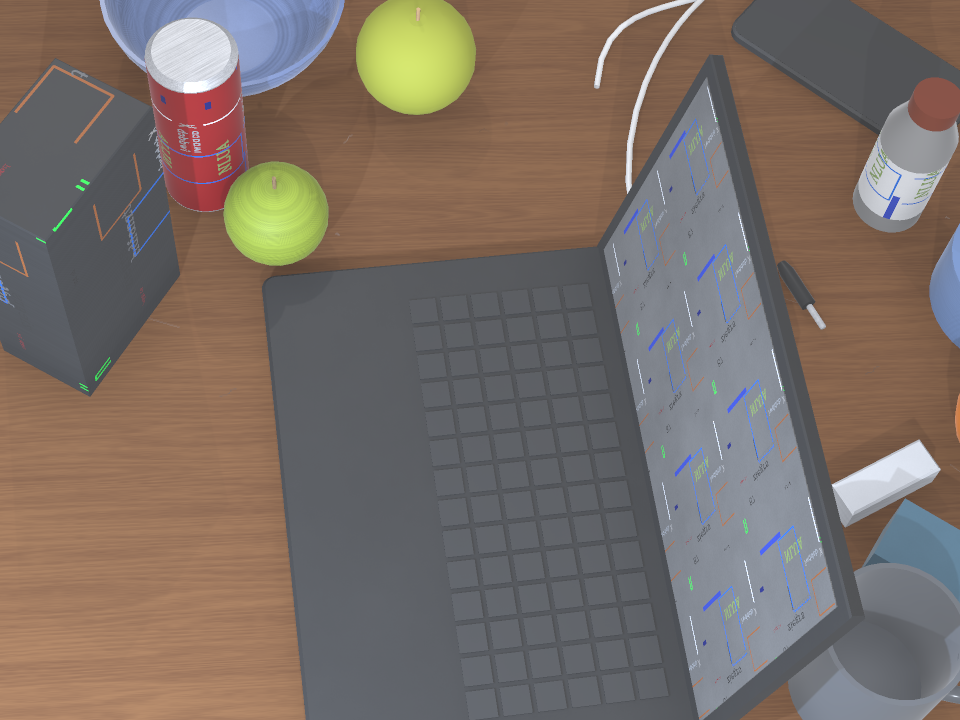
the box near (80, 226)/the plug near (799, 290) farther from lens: plug
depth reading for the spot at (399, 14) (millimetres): 1120
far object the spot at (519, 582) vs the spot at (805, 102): spot at (805, 102)
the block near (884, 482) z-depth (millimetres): 1046
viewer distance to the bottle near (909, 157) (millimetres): 1081
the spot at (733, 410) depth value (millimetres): 929
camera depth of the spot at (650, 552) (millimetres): 1026
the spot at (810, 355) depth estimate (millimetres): 1107
